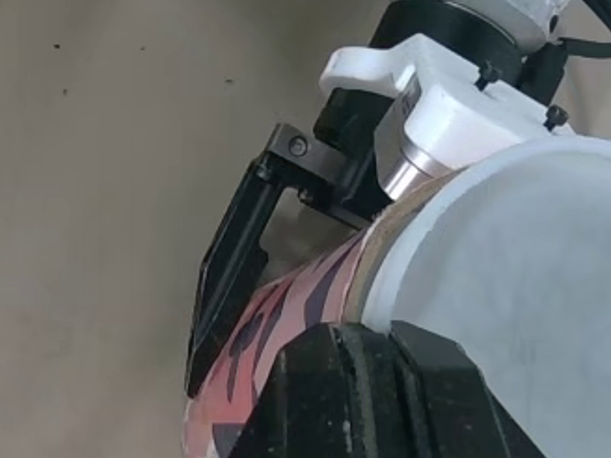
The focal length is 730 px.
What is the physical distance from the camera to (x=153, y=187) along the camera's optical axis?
238mm

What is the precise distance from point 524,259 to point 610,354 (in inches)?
0.87

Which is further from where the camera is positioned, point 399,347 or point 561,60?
point 561,60

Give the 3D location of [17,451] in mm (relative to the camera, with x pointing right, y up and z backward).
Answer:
(-85, -66, -209)

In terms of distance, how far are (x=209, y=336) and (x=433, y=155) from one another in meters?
0.085

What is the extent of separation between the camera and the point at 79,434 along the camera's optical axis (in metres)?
0.215

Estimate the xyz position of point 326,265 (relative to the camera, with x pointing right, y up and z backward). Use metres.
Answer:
(0.004, -0.007, -0.129)

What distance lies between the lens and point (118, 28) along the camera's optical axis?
245mm

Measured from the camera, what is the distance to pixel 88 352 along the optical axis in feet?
0.724

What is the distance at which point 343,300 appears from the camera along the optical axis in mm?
107

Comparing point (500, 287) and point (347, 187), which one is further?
point (347, 187)

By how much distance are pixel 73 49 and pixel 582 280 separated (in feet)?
0.605

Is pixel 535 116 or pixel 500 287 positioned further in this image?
pixel 535 116

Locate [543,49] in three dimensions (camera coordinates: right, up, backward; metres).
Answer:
(0.073, 0.055, -0.227)

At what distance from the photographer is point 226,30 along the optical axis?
256mm

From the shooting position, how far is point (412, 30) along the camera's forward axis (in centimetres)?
21.9

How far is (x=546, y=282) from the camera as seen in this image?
0.116 m

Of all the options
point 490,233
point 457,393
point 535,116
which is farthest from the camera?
point 535,116

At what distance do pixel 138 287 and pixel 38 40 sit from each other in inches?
3.41

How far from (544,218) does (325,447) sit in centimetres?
6.5

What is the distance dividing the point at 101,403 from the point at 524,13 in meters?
0.172

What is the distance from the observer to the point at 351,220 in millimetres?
224

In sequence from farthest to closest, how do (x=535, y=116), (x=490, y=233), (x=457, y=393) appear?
1. (x=535, y=116)
2. (x=490, y=233)
3. (x=457, y=393)
